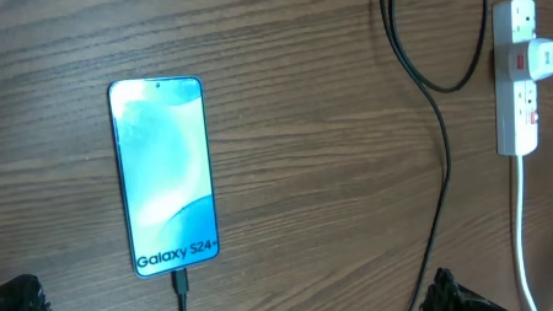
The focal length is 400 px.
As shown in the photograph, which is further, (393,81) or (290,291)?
(393,81)

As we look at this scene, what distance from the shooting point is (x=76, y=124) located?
11.24 inches

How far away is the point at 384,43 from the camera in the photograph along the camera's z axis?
0.450 metres

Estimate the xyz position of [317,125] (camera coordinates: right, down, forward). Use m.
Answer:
(0.040, -0.030, 0.409)

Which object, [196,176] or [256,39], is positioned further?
[256,39]

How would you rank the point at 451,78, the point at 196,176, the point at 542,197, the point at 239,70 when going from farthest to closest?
the point at 542,197 → the point at 451,78 → the point at 239,70 → the point at 196,176

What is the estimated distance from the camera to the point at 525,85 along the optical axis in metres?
0.557

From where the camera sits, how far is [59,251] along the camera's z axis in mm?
285

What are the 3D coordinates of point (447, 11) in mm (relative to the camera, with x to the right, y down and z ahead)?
(207, -175, 504)

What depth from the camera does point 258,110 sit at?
1.213ft

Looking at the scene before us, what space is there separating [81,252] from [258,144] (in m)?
0.176

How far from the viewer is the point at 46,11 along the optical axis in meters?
0.269

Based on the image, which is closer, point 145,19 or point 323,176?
point 145,19

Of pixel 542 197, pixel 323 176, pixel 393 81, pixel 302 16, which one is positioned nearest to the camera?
pixel 302 16

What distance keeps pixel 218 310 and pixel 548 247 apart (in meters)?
0.588

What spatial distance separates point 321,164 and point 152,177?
177 mm

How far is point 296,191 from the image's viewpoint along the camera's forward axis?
1.314 feet

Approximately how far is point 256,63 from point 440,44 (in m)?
0.261

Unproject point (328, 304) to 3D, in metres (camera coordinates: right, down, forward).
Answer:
(0.055, 0.160, 0.436)

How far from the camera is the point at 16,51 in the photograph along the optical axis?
0.261 metres

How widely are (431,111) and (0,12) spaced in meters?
0.451

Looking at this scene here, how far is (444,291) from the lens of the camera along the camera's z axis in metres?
0.096

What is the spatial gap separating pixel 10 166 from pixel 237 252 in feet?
0.661
